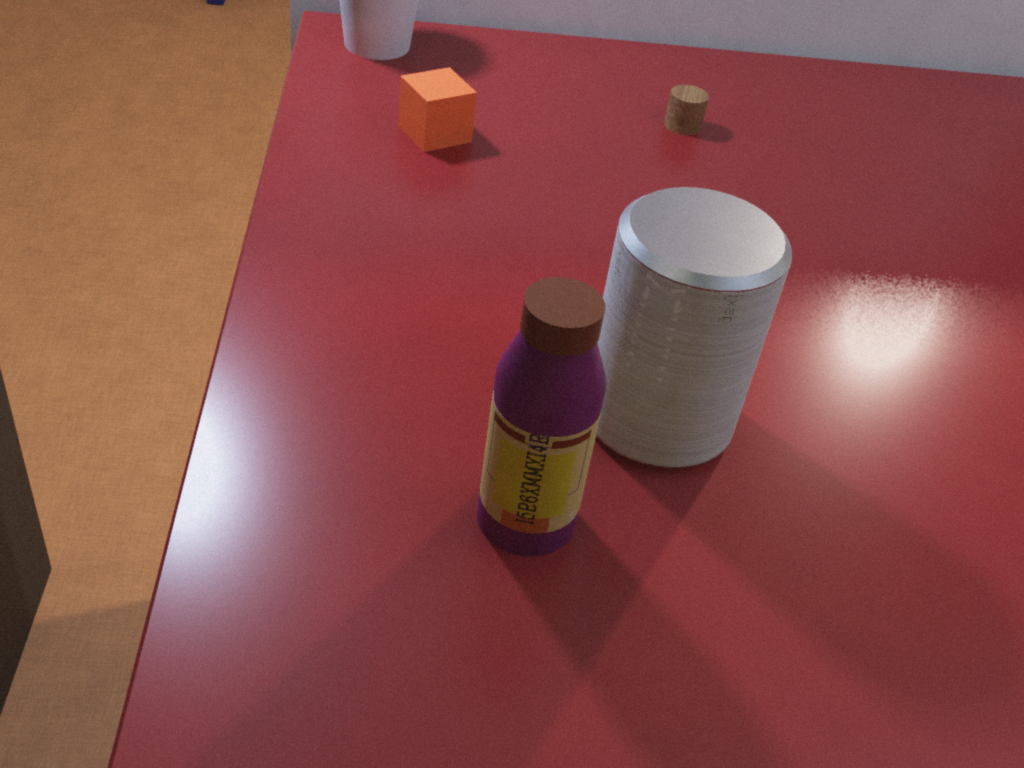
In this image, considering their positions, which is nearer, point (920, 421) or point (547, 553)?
point (547, 553)

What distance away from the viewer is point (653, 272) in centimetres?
45.1

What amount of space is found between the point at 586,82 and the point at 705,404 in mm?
387

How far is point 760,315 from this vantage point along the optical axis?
0.464 meters

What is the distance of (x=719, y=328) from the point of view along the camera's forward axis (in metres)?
0.459

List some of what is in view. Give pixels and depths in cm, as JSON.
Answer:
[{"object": "block", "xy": [436, 109], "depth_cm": 68.9}, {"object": "cylinder", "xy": [686, 109], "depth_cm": 74.7}]

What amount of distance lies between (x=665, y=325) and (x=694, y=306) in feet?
0.053

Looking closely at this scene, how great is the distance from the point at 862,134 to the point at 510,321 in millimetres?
350

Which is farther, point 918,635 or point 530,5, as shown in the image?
point 530,5

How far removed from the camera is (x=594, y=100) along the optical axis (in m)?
0.782

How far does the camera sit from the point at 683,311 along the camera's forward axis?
17.88 inches

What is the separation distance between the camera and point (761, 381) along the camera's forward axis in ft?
1.880

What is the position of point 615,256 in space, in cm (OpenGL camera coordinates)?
(4.4, 5.4, -47.5)

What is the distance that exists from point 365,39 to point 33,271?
1085 millimetres

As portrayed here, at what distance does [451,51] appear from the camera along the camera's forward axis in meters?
0.815

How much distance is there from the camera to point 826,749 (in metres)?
0.417

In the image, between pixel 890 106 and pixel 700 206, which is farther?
pixel 890 106

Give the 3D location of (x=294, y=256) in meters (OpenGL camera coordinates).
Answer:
(-0.118, 0.069, -0.608)
